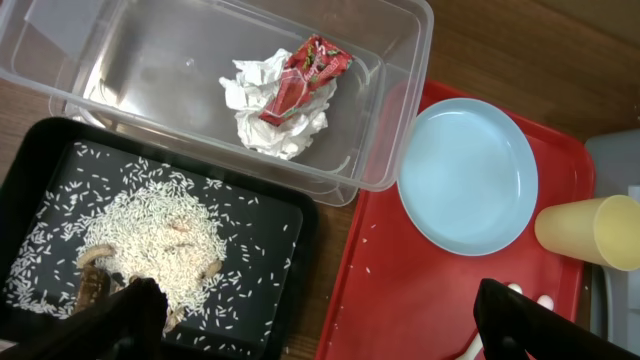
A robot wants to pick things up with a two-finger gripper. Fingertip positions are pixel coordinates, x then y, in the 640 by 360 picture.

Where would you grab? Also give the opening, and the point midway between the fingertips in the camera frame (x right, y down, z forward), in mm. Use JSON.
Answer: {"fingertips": [[70, 286], [118, 287]], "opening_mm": 41, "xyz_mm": [-211, 99, 300]}

